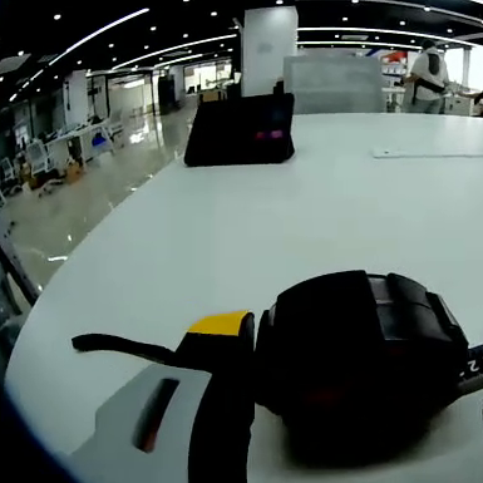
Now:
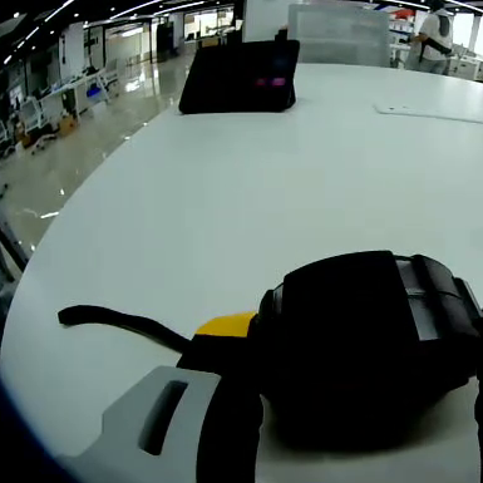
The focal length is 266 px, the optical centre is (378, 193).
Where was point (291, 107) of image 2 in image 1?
[291, 157]
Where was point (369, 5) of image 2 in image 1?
[361, 51]
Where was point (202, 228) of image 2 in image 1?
[210, 272]
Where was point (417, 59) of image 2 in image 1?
[411, 101]
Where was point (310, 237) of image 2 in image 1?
[311, 277]
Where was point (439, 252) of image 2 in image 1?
[436, 283]
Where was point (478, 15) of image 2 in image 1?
[468, 49]
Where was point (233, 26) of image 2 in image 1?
[232, 79]
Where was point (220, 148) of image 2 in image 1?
[224, 199]
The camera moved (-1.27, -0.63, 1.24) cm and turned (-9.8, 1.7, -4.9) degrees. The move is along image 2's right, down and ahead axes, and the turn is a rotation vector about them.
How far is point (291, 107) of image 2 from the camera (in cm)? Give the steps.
Match in image 1: (291, 157)
Lens distortion: too large to triangulate
Estimated depth ~ 45.3 cm
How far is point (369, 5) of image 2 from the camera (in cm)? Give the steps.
Match in image 1: (361, 51)
Lens distortion: too large to triangulate
Estimated depth ~ 538.0 cm
